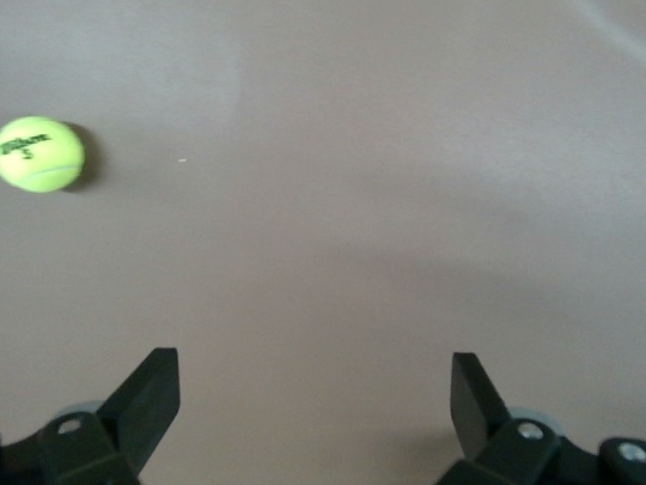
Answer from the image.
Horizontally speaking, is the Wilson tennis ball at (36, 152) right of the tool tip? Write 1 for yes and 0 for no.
0
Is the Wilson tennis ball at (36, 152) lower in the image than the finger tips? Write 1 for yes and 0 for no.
0
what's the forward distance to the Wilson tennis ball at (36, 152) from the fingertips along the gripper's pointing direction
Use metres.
0.243 m
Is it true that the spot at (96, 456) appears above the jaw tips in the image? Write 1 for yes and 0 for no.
0
